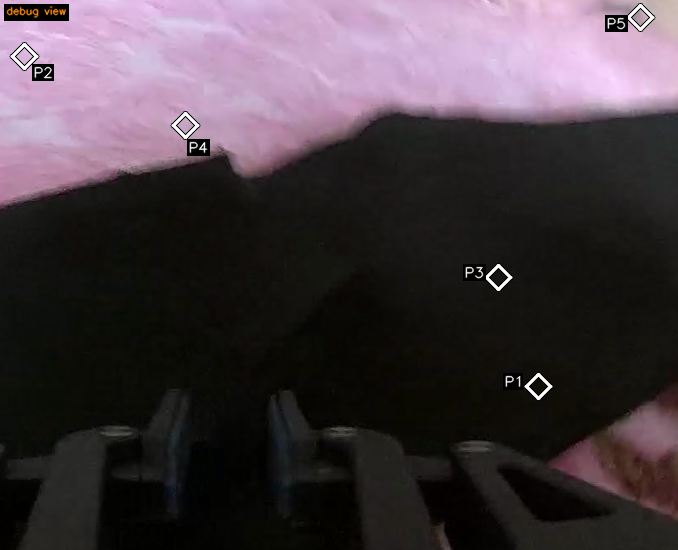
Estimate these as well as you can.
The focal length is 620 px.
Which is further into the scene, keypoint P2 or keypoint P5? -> My answer is keypoint P5.
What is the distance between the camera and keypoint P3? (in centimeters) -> Somewhere near 28.8 cm.
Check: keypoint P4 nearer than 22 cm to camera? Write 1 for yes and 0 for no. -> 0
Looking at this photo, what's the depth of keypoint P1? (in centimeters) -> Looks like 24.5 cm.
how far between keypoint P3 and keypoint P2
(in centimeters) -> About 43.9 cm.
